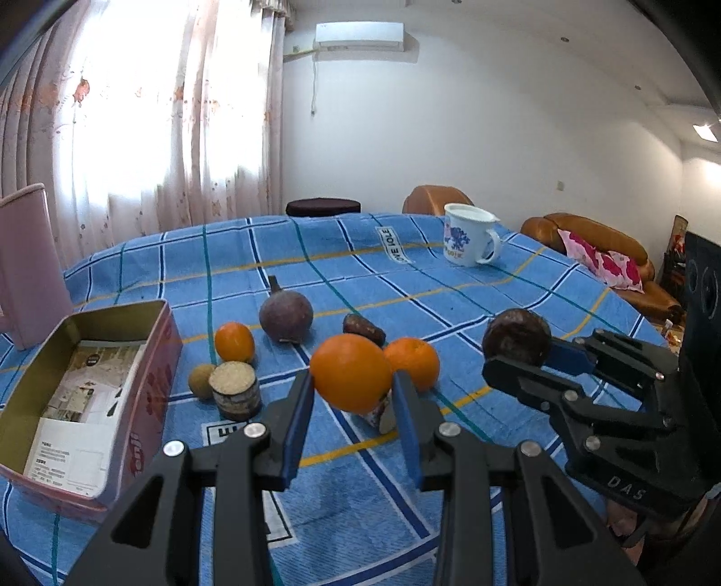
**Question:** How far off is the surface at (431, 140) from whoever took this picture? Roughly is fine.
**Answer:** 7 feet.

**Question:** How far off is the surface at (300, 192) from whoever took this picture? Roughly is fine.
**Answer:** 8 feet.

**Question:** How far off is the surface at (576, 244) from whoever took this picture? Roughly is fine.
**Answer:** 6 feet.

**Question:** How far off is the surface at (262, 92) from whoever took this picture? Roughly is fine.
**Answer:** 5 feet.

**Question:** How far off is the surface at (401, 166) from whoever took this picture? Roughly is fine.
**Answer:** 7 feet.

**Question:** 0.7 feet: is the surface at (531, 247) farther than that from the camera?
**Answer:** Yes.

**Question:** How far is the surface at (300, 192) to the surface at (255, 232)? Roughly is fine.
**Answer:** 7 feet.

